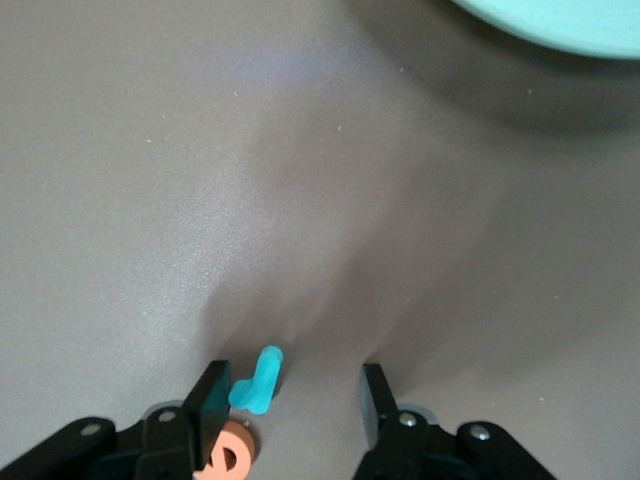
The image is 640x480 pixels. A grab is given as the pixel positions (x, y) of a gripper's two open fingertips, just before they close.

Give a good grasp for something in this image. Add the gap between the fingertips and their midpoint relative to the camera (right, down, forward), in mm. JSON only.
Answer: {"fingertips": [[212, 362], [304, 389]], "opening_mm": 38, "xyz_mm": [-25, 53, 151]}

